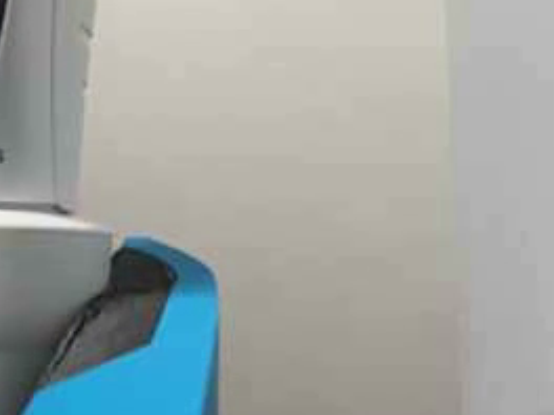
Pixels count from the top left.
Q: How far is the point at (139, 1) from the point at (257, 208) (centimetres)? Leave out the unit.
A: 26.3
Q: How far is the point at (233, 216) from the point at (540, 219) (centimetres)? Leave out the unit.
A: 64.3
Q: How far is the point at (471, 277) from the point at (366, 290) (centimetres)? Leave out the unit.
A: 46.9
Q: Compute the depth of the point at (257, 208) in camera coordinates. (in centimetres) Leave out the unit.
A: 100.6
Q: How far from the camera would you say the point at (233, 216) is (centimetres)? Leave out the unit.
A: 101.3
Q: Depth to the point at (540, 219), please. (in centimetres) Leave out the unit.
A: 39.0
Q: Looking at this photo, would you say the point at (471, 277) is nearer to the camera than the point at (366, 290)? Yes or no?
A: yes
